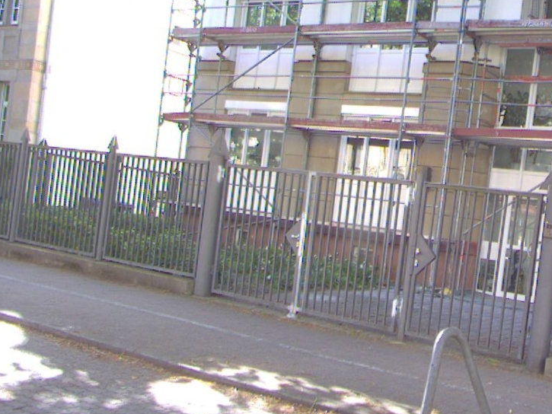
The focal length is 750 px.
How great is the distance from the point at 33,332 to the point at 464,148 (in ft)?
30.0

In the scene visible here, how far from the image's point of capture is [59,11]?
26.5m

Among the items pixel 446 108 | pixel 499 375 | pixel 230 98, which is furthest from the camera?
pixel 230 98

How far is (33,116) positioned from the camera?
26.2m

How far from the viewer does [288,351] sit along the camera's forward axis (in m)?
8.20

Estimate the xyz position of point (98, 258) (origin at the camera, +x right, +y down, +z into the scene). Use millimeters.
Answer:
(-2797, 840, 13338)

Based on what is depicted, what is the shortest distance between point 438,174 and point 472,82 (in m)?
2.01

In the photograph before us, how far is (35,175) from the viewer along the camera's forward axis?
583 inches

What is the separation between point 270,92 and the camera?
1918cm

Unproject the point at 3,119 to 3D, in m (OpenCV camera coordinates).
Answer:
(-8.56, -2.69, 27.38)

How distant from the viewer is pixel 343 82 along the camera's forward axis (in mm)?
17703

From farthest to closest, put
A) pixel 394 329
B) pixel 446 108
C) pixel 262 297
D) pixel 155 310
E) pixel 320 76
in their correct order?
pixel 320 76
pixel 446 108
pixel 262 297
pixel 155 310
pixel 394 329

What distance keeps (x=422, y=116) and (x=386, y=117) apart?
4.14ft

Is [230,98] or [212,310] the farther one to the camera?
[230,98]

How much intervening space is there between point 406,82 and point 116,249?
627cm

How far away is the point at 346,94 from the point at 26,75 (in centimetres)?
1271

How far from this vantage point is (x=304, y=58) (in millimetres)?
18563

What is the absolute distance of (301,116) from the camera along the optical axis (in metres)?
18.5

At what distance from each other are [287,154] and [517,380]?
11763mm

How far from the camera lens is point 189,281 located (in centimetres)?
1198

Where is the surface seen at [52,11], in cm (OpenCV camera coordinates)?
(-675, -588, 2631)

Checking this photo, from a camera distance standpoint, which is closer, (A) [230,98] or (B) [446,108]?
(B) [446,108]

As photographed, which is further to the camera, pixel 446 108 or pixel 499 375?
pixel 446 108
